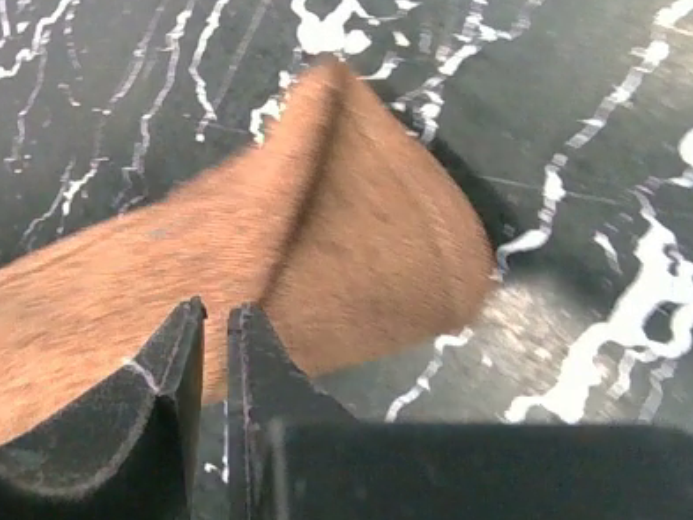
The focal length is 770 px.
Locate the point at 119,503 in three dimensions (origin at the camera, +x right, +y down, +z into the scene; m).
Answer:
(-0.020, 0.022, 0.067)

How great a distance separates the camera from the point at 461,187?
0.240m

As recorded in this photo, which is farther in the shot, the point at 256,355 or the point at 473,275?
the point at 473,275

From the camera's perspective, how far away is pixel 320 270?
0.758 feet

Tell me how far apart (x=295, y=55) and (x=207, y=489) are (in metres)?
0.170

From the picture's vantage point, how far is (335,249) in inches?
9.15

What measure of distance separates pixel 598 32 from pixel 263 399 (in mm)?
168

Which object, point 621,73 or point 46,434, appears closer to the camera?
point 46,434

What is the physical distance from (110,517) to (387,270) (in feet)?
0.570

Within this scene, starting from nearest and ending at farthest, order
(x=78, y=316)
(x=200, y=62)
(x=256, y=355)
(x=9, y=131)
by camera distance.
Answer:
(x=256, y=355) → (x=78, y=316) → (x=200, y=62) → (x=9, y=131)

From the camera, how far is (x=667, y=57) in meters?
0.211

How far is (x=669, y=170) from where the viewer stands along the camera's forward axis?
8.48 inches

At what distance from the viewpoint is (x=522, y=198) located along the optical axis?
23.3cm

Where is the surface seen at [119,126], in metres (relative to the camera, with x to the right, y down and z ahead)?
(-0.091, -0.053, 0.296)

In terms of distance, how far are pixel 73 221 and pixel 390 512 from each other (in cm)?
30.6

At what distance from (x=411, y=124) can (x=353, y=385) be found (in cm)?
9.0

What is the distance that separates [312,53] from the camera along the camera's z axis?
10.04 inches

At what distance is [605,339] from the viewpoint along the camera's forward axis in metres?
0.229

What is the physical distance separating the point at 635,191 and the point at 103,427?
177 millimetres

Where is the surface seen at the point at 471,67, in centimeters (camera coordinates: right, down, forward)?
(3.7, -5.8, 23.3)

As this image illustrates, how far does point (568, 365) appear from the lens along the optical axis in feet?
0.769

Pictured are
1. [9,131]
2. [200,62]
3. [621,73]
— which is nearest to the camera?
[621,73]
